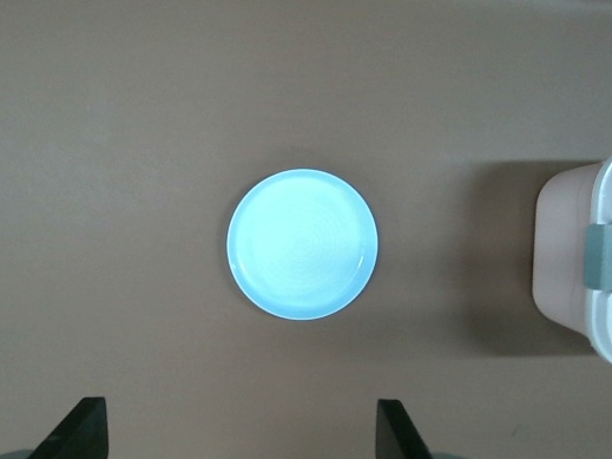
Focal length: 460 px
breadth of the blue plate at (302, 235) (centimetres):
18.7
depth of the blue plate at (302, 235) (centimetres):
57.4
